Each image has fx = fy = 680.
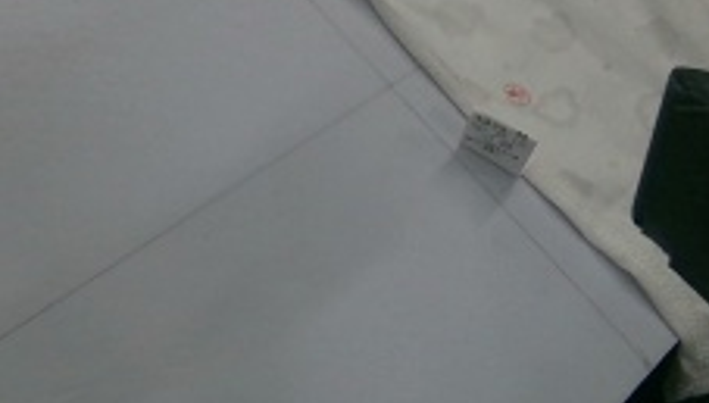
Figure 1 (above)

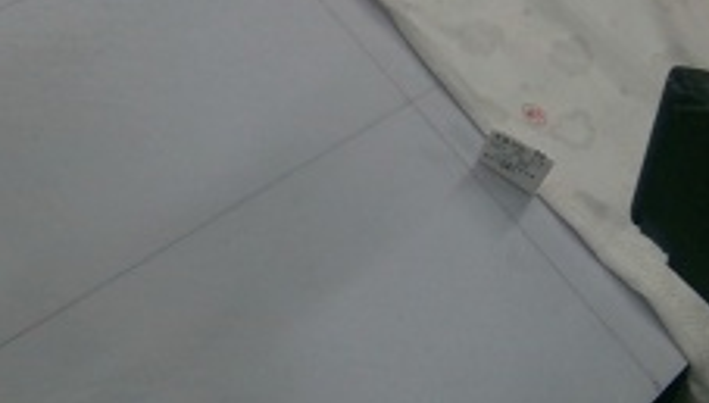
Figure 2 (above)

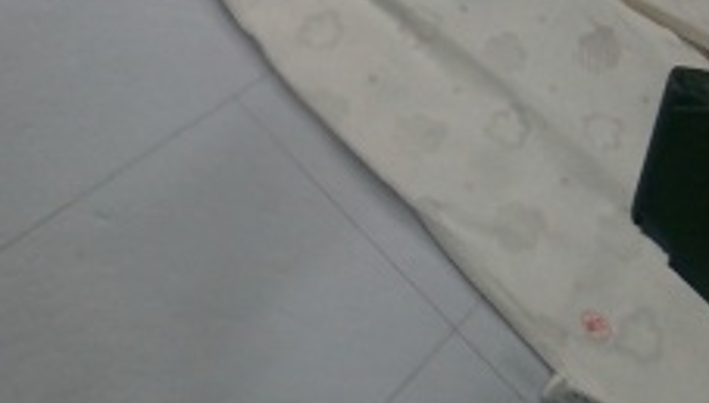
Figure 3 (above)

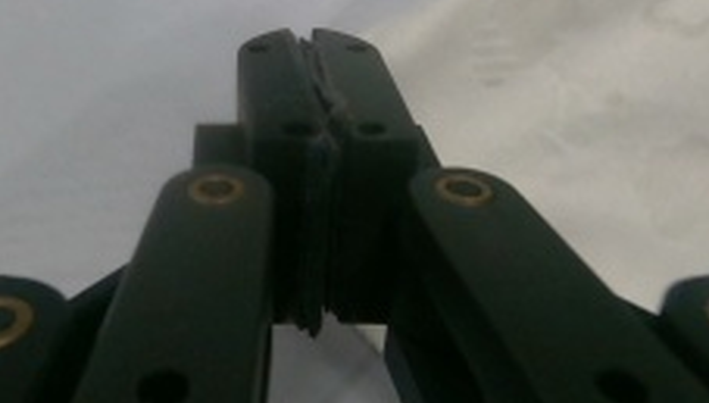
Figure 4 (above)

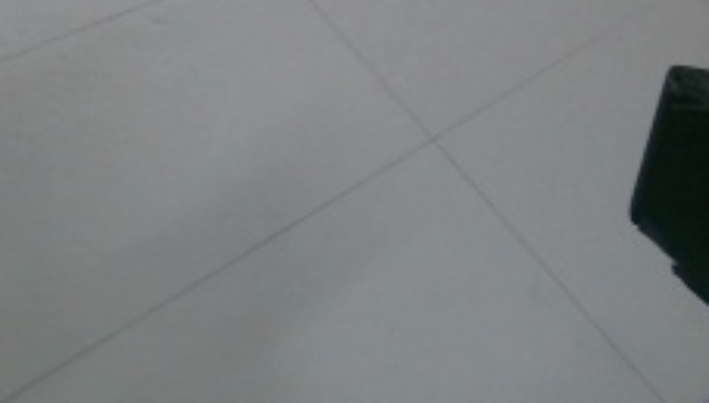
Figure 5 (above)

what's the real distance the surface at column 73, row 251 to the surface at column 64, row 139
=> Around 1.4 inches
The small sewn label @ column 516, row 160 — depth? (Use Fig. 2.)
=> Around 8.1 inches
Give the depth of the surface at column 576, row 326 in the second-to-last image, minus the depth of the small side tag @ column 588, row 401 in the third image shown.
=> -4.4 inches
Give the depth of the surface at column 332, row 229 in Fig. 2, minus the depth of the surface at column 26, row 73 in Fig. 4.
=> 3.3 inches
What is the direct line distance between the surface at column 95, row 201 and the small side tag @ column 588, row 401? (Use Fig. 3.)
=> Around 5.3 inches
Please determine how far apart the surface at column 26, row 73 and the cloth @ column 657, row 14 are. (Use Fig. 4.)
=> Around 4.5 inches
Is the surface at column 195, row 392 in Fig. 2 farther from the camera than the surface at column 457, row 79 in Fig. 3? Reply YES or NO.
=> NO
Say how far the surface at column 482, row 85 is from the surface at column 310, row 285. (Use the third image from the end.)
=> Around 3.7 inches
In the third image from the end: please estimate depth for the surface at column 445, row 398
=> Around 7.2 inches
